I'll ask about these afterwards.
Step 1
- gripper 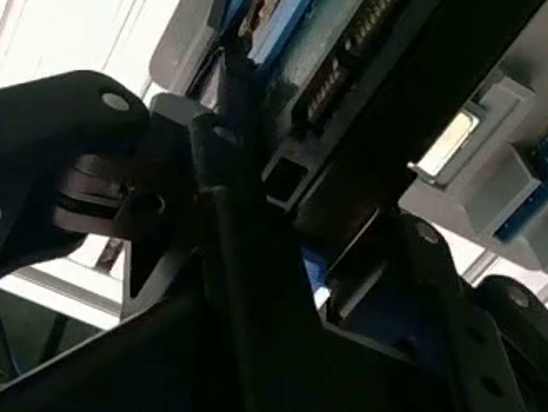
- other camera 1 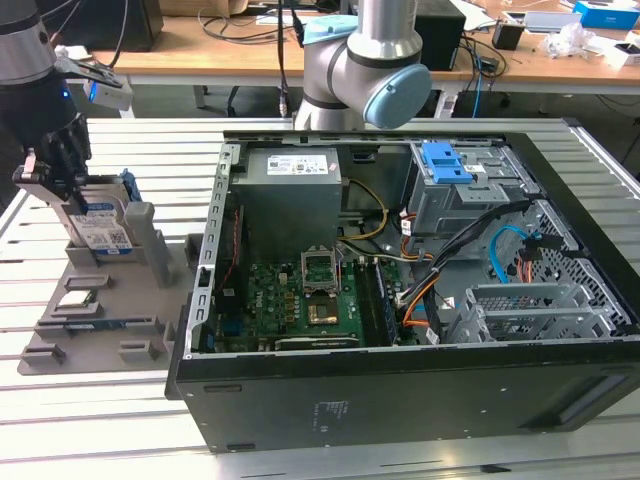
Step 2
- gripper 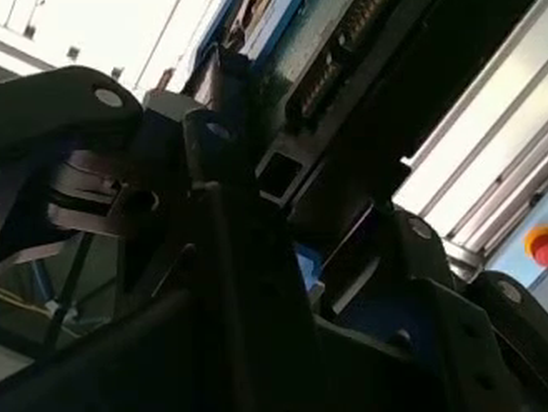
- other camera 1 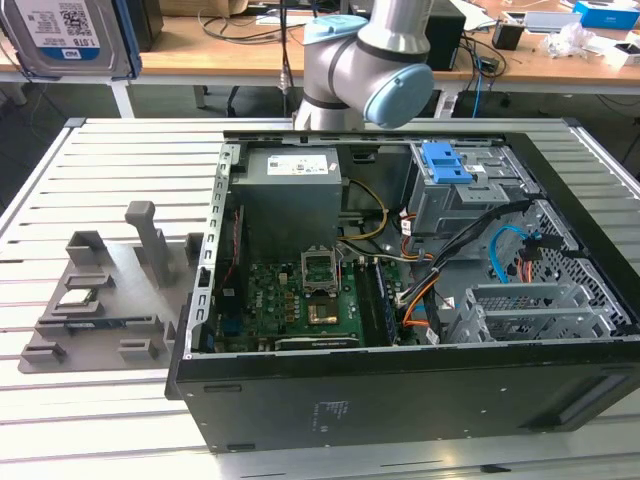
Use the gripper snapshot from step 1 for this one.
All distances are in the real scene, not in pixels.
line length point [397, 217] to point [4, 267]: 7.0 cm
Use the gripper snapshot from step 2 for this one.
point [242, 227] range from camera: 9.3 cm
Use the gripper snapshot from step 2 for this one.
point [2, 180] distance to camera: 9.0 cm
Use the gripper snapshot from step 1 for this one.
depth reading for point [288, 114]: 11.4 cm
